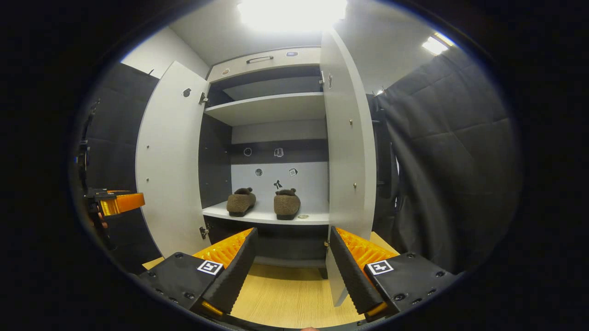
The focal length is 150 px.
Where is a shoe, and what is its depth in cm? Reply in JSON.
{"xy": [287, 201], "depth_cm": 42.5}
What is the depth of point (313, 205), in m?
0.592
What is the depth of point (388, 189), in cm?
105.6
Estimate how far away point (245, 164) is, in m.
0.717
